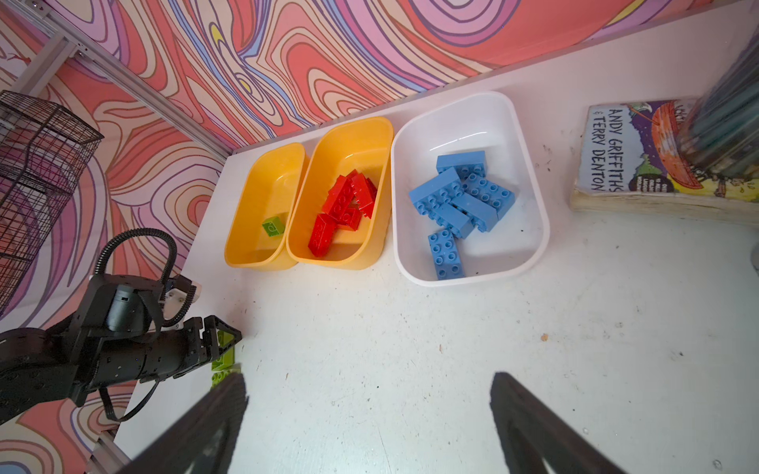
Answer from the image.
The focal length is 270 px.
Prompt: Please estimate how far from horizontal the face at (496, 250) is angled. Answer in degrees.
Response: 1

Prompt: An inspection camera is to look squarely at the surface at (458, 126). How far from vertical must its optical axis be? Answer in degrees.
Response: 80

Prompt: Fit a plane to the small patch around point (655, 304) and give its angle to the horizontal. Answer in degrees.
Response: 0

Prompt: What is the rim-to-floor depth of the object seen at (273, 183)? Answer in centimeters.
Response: 6

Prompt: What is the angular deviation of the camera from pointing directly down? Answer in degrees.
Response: 36

